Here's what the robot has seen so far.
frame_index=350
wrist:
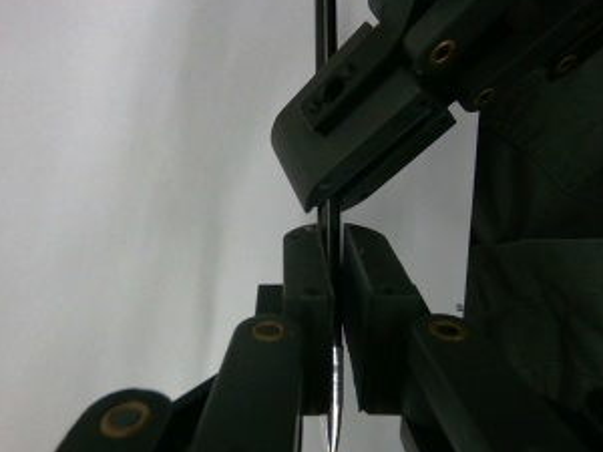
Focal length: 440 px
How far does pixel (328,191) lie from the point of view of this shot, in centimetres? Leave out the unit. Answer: 9.7
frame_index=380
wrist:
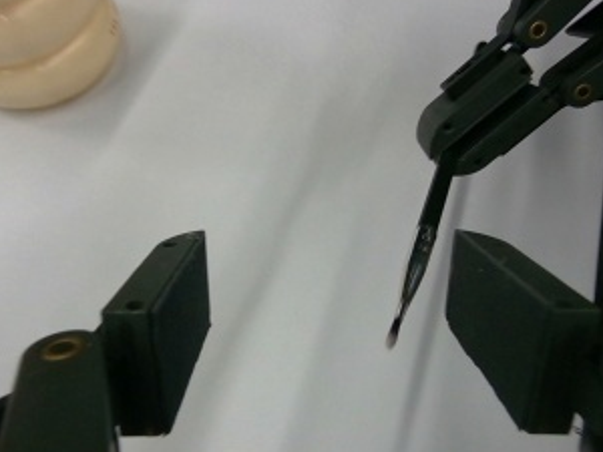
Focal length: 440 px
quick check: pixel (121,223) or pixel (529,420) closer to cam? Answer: pixel (529,420)
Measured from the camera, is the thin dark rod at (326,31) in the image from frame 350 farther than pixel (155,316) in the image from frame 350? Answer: No
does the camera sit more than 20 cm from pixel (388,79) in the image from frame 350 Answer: No
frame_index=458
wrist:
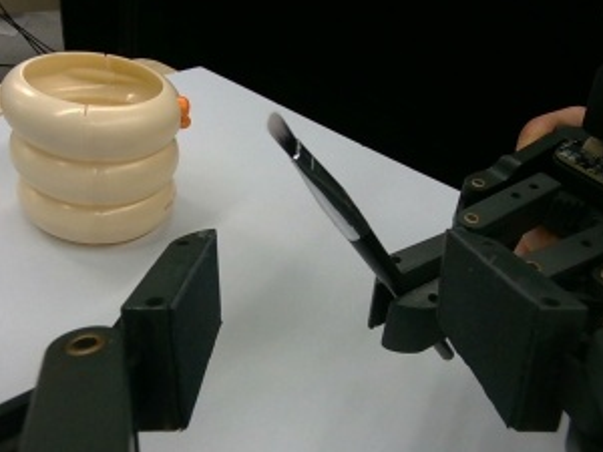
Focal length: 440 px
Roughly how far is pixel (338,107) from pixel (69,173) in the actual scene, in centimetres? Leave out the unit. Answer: 87.2
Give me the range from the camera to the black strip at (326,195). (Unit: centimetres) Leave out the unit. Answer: 9.5
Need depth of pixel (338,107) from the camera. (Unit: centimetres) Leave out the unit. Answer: 105.3
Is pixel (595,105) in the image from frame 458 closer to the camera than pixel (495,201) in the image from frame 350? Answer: Yes
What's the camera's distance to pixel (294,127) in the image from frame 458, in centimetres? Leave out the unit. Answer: 50.6
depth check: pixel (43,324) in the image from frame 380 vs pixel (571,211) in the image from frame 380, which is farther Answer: pixel (571,211) in the image from frame 380
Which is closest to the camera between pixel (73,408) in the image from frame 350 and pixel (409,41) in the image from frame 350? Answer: pixel (409,41) in the image from frame 350
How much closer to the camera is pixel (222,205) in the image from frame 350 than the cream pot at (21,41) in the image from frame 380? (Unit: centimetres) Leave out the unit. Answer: 3.9
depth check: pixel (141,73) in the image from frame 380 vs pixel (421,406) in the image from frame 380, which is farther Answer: pixel (141,73) in the image from frame 380
